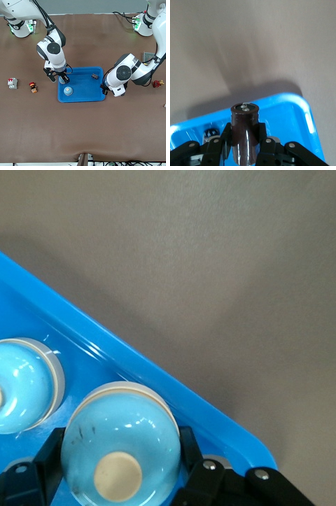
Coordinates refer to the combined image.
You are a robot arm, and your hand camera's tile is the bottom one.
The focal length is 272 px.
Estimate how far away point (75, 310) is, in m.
0.16
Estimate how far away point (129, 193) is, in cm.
18.4
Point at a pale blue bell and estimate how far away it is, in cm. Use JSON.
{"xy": [119, 446], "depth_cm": 11.3}
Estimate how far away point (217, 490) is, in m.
0.09
